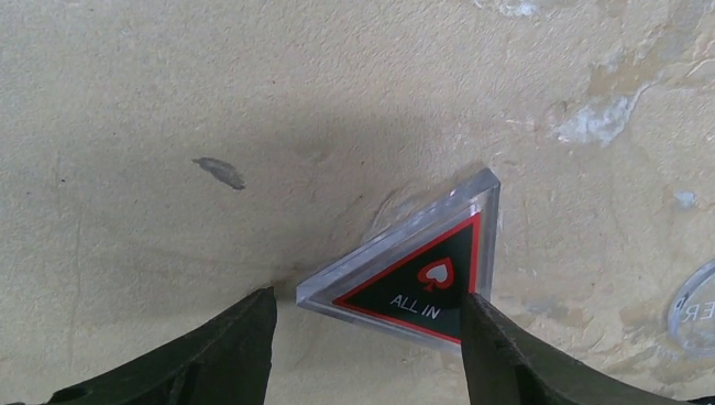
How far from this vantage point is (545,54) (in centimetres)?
12.8

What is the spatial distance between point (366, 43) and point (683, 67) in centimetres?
9.4

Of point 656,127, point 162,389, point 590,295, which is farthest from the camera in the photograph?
point 590,295

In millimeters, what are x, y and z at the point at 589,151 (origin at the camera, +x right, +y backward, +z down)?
(72, -142, -16)

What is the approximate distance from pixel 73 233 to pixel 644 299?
19.6 cm

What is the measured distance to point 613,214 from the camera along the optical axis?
0.153m

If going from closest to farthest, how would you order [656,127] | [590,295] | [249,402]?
[249,402]
[656,127]
[590,295]

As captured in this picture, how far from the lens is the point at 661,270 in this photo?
6.51 inches

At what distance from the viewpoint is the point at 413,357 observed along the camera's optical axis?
17.3 centimetres

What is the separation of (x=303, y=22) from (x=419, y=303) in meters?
0.091

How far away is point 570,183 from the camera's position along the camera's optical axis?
14.6cm

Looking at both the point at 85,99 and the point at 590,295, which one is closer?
the point at 85,99

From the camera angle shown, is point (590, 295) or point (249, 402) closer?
point (249, 402)

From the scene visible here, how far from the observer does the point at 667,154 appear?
145 millimetres

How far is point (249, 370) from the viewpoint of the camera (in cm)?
11.8

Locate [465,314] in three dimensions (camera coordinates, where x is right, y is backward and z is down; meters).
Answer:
(0.032, -0.136, 0.033)

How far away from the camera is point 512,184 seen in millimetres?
145

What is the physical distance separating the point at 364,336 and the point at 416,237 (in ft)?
0.147

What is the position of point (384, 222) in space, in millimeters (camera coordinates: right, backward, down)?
(9, -147, 6)

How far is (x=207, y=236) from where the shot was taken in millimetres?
144

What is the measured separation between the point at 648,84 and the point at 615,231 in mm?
50

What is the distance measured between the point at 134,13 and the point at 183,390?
0.088 m
